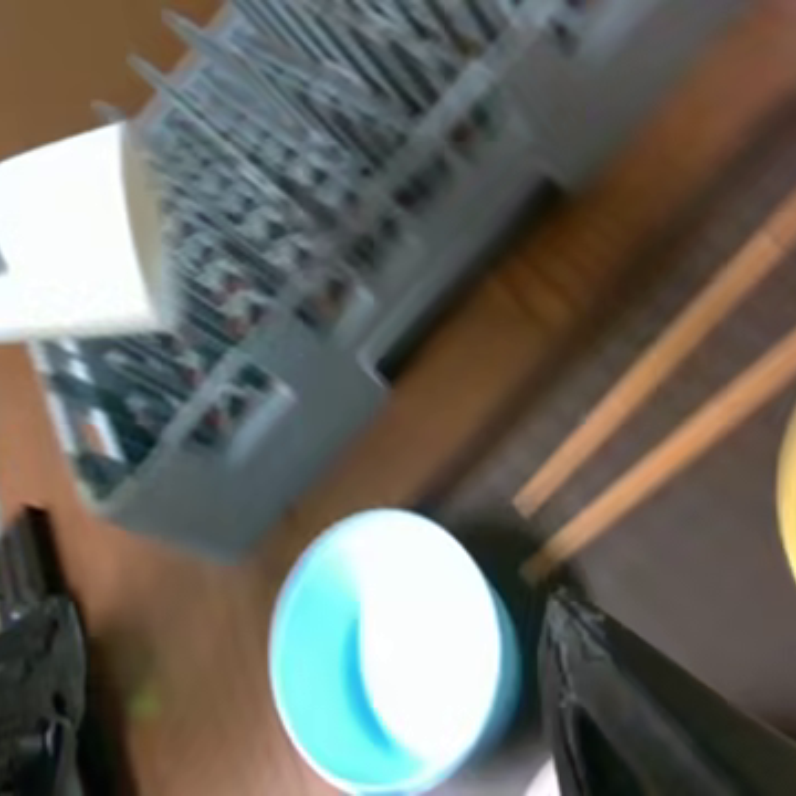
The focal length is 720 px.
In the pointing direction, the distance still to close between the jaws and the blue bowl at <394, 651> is 8.0 in.
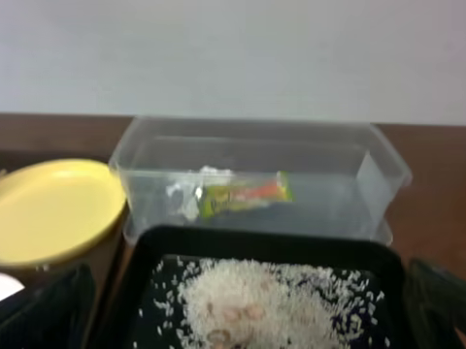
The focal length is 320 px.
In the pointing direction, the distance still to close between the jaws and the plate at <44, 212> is 10.5 in.
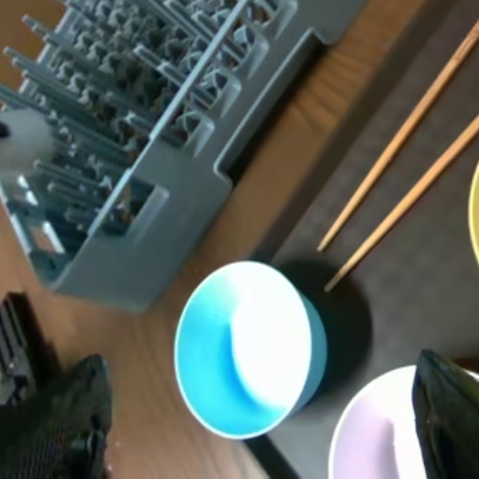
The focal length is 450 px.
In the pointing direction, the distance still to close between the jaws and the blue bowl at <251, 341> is 8.5 in.
